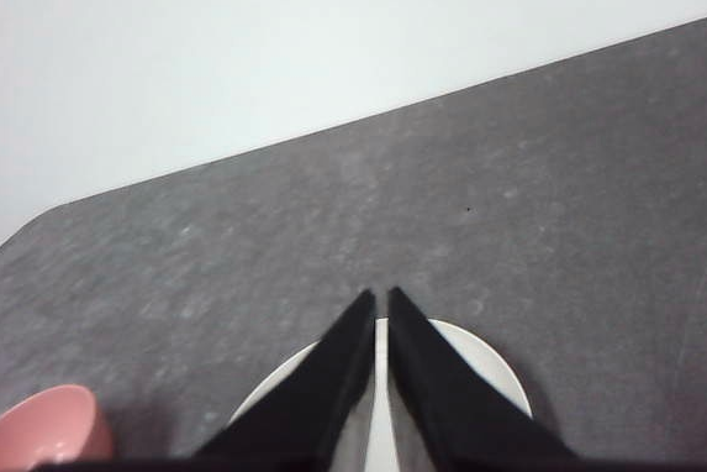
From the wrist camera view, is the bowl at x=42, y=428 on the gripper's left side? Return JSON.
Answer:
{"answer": true}
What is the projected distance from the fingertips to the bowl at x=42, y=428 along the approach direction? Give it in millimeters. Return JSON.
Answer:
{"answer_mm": 214}
